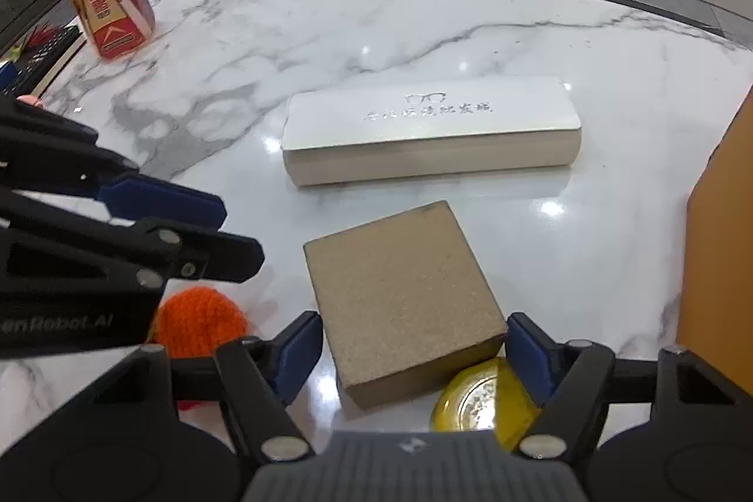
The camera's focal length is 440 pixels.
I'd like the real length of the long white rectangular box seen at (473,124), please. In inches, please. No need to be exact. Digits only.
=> 6
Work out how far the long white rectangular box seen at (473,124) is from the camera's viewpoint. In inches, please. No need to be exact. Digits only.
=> 8
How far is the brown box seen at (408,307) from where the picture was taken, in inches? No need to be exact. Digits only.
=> 5
